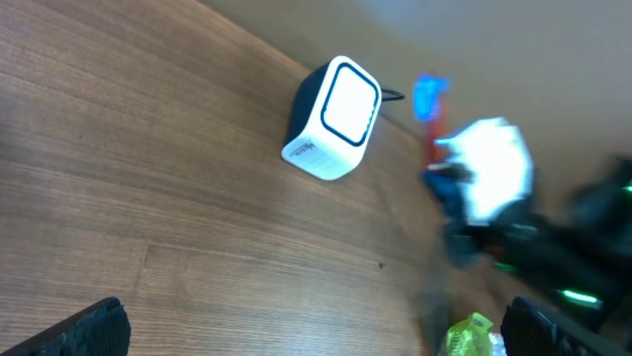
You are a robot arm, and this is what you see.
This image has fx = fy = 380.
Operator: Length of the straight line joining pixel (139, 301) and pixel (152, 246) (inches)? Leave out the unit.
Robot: 1.8
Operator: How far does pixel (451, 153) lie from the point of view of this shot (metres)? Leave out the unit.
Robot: 0.304
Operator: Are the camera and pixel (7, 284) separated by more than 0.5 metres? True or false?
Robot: False
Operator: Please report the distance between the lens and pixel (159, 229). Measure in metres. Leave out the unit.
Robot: 0.334
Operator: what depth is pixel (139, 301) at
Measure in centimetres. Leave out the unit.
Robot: 30.6
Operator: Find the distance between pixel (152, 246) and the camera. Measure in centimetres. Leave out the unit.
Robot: 32.5
